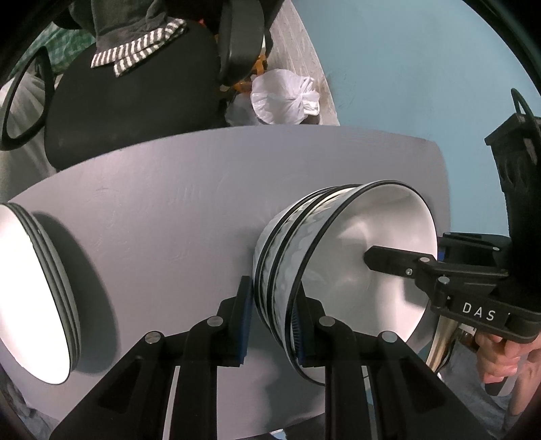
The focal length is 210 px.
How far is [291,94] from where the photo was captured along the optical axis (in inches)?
18.99

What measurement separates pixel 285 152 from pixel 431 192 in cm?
23.7

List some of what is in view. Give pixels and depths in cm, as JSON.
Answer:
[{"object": "grey round table", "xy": [169, 210], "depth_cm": 14.2}]

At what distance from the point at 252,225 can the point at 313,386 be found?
0.208 metres

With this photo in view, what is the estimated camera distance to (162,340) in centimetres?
6.2

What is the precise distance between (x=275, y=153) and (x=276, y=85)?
457 millimetres

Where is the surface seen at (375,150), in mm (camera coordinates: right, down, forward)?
(116, -83, 195)

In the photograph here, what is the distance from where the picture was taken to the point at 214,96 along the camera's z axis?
13.63 inches

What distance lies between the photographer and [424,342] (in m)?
0.271

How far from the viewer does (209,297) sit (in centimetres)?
15.4

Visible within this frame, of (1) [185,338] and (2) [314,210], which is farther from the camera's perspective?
(2) [314,210]

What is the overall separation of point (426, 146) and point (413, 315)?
0.840 ft

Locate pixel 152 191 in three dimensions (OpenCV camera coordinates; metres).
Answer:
(-0.088, -0.027, 0.137)

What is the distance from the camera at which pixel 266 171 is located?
163 millimetres

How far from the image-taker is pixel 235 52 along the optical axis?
201mm

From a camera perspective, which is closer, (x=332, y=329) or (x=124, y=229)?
(x=332, y=329)

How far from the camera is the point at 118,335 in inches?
5.08

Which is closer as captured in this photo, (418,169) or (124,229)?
(124,229)
